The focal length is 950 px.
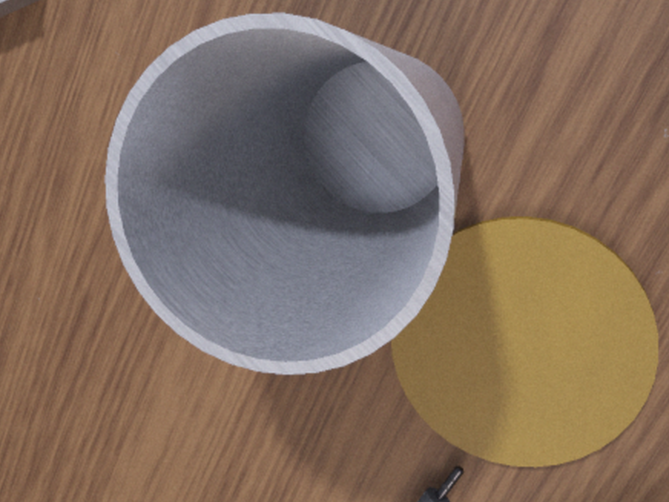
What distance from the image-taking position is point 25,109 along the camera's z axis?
34.3 centimetres

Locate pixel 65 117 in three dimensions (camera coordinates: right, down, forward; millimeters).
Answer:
(-97, -48, 339)

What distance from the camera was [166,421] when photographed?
1.177 feet

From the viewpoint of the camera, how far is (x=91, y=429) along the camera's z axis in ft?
1.208

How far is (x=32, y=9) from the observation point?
13.10 inches

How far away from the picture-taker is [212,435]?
35.5cm

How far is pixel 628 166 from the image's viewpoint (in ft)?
0.970

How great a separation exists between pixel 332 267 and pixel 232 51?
0.243 feet

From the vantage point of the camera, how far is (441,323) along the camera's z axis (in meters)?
0.318

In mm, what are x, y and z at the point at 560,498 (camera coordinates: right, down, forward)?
(77, 84, 326)

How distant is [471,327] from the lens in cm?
31.6

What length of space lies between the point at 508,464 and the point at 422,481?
0.032 m

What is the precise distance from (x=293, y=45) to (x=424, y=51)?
7.9 cm
